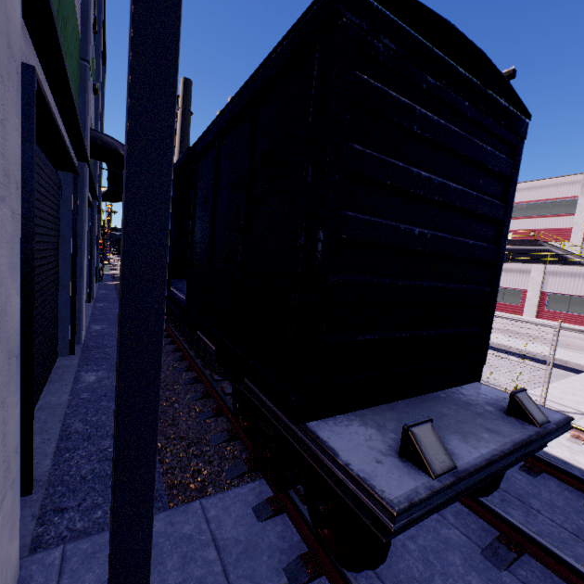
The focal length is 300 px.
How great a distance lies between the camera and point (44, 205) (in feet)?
17.3

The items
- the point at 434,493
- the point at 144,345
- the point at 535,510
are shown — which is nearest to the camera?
the point at 144,345

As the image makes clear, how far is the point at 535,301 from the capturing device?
27.3 meters

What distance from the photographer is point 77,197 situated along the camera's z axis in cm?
719

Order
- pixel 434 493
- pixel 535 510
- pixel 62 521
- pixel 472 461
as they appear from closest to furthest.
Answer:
pixel 434 493 → pixel 472 461 → pixel 62 521 → pixel 535 510

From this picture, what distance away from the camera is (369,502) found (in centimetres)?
187

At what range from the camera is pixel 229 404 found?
205 inches

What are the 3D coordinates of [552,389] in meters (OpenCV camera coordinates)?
(7.36, 2.76, 8.41)

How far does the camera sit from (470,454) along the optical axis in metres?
2.32

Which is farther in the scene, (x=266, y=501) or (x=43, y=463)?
(x=43, y=463)

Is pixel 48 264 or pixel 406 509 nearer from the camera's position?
pixel 406 509

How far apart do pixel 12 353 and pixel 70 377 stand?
5227mm

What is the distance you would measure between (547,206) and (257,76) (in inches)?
1675

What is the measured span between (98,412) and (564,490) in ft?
24.3

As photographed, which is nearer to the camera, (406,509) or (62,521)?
(406,509)

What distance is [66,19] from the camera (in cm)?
535

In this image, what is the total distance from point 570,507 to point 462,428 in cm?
291

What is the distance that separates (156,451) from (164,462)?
3407mm

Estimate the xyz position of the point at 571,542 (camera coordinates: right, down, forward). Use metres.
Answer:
(3.16, 2.84, 3.37)

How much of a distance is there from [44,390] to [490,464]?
7166 millimetres

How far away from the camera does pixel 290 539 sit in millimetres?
3050

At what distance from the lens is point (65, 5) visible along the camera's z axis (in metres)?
5.20

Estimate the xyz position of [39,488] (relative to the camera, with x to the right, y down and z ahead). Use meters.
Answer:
(-2.96, 2.31, 3.44)
